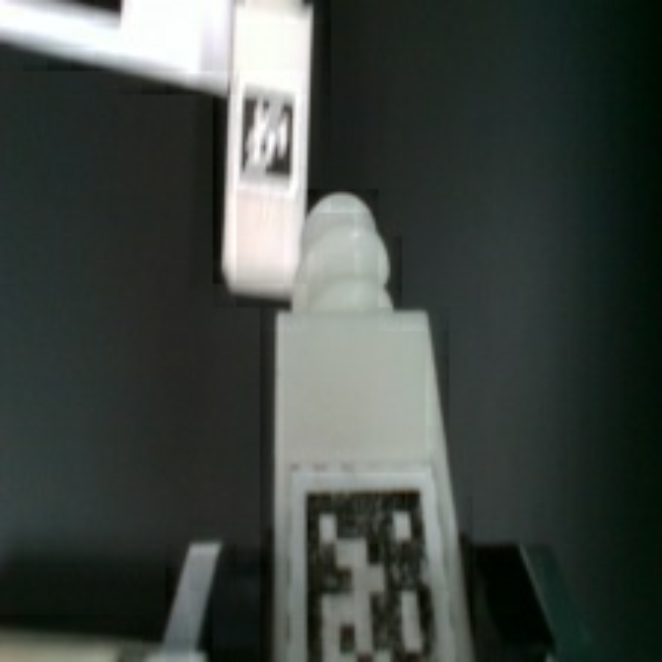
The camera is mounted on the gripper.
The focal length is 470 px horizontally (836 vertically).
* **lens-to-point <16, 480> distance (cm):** 19.1
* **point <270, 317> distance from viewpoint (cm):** 20.5
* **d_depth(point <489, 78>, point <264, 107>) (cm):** 4.3
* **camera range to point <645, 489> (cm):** 22.7
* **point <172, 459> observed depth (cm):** 19.9
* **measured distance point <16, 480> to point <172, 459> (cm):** 6.2
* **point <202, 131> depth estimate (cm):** 20.6
